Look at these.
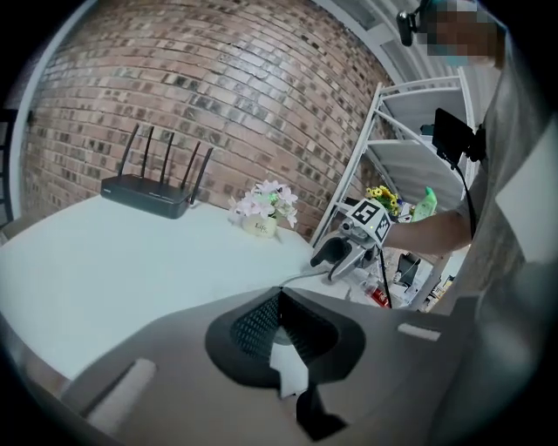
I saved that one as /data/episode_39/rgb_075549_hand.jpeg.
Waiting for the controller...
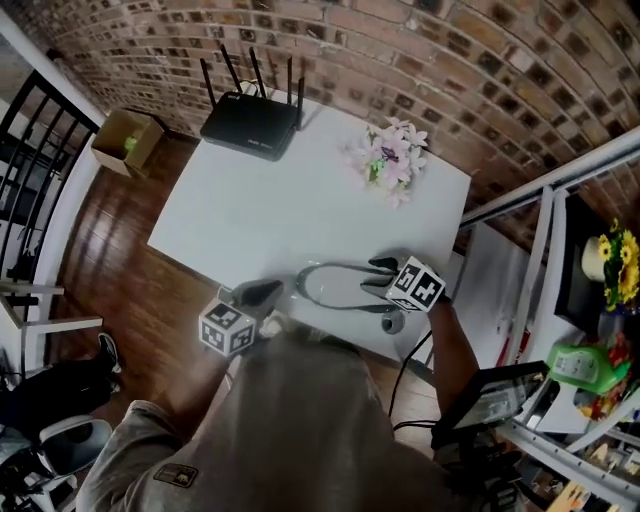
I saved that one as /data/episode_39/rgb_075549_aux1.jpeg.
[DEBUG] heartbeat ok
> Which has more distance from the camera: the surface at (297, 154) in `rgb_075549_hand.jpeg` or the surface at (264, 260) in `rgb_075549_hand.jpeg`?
the surface at (297, 154) in `rgb_075549_hand.jpeg`
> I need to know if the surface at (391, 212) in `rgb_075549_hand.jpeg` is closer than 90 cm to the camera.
yes
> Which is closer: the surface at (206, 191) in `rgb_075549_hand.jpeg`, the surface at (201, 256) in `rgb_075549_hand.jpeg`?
the surface at (201, 256) in `rgb_075549_hand.jpeg`
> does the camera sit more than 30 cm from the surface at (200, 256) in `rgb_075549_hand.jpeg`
no
